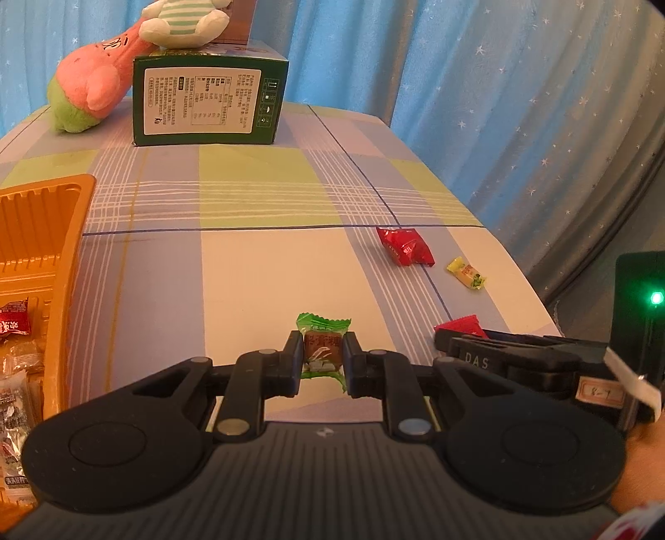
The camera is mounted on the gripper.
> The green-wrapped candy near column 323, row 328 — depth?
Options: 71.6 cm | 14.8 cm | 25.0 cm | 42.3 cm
14.8 cm
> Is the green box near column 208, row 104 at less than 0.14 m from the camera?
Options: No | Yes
No
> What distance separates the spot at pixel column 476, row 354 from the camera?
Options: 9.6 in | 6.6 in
6.6 in
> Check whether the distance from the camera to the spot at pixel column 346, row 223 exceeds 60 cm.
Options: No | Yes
No
